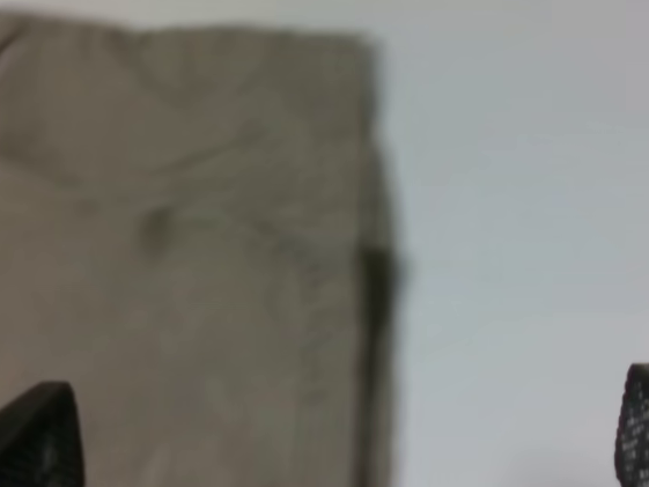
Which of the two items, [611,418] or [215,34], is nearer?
[611,418]

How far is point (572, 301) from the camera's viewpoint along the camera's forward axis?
0.276 metres

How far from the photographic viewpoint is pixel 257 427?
0.891ft

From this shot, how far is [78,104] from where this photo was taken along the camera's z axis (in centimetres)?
31.6

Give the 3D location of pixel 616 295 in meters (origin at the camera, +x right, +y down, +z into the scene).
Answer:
(0.113, 0.020, 0.274)

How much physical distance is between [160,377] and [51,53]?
6.22 inches

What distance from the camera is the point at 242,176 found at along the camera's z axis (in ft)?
1.002

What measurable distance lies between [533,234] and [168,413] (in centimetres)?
16.2

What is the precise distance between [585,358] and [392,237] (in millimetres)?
88

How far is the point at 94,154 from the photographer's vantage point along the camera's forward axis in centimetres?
31.1

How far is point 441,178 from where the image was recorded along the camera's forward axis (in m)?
0.296

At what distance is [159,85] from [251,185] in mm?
64

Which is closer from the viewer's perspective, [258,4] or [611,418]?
[611,418]

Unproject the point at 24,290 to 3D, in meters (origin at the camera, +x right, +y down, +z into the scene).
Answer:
(-0.122, 0.019, 0.291)

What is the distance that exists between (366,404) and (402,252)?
63mm

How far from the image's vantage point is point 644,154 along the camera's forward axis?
288 mm

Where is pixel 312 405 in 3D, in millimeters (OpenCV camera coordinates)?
(-4, 63, 273)

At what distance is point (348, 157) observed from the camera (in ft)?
0.984

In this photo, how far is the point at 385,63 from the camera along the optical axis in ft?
1.028
